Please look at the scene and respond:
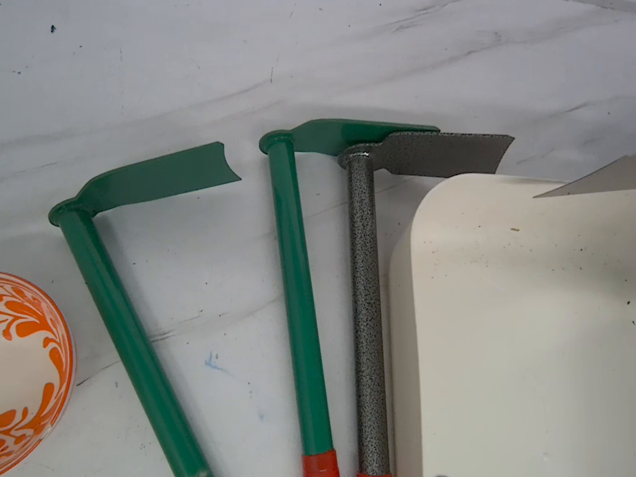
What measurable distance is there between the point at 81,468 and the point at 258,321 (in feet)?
0.49

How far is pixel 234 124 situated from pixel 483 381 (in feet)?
0.94

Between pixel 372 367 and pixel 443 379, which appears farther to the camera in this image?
pixel 443 379

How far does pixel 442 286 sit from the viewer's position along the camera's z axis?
33.6cm

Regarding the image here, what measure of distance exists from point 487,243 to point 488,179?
0.264 feet

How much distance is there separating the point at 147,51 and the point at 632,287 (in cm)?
47.3

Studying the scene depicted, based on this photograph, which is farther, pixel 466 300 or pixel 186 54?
pixel 186 54

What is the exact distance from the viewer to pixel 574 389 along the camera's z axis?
32.7 centimetres

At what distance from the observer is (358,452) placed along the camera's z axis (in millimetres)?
274

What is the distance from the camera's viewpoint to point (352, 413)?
29.3 cm

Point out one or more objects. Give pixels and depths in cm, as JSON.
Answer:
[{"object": "speckled grey hoe", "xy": [369, 312], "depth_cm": 29.9}]

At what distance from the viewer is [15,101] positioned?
32.5 centimetres

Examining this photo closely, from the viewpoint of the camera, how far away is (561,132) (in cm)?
41.2

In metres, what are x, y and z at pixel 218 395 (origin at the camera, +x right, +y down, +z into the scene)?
(-0.072, 0.108, 0.281)

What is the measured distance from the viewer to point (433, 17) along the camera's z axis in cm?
43.2

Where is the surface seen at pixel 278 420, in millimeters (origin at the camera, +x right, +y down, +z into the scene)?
(-29, 125, 282)

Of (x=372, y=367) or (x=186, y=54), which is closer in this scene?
(x=372, y=367)

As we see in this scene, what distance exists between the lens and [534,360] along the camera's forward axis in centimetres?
33.0
